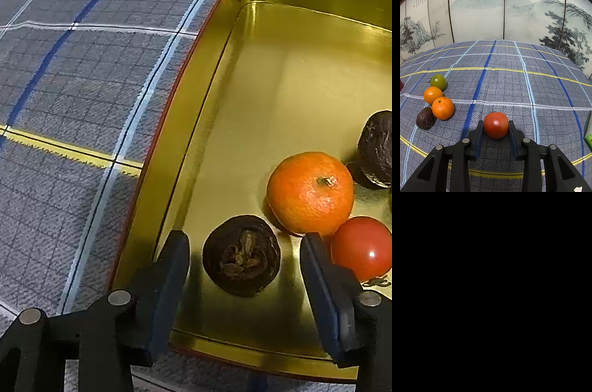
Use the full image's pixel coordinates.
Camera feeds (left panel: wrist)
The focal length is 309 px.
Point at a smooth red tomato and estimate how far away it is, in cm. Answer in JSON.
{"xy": [363, 247], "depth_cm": 12.2}
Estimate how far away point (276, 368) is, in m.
0.087
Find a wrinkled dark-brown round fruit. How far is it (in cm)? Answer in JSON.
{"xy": [241, 254], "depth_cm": 12.4}
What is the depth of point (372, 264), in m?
0.119
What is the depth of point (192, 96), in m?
0.153
